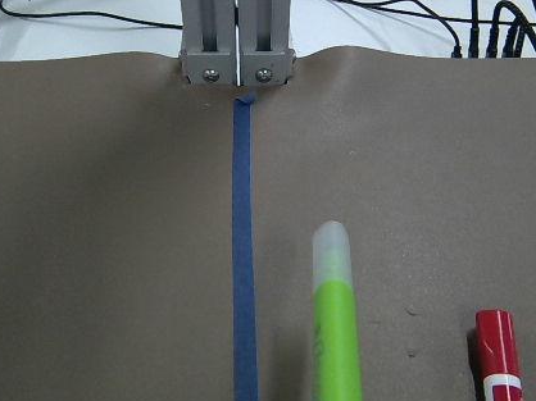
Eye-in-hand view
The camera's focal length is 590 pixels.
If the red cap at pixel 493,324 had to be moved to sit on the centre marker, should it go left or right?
left
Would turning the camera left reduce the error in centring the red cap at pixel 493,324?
no
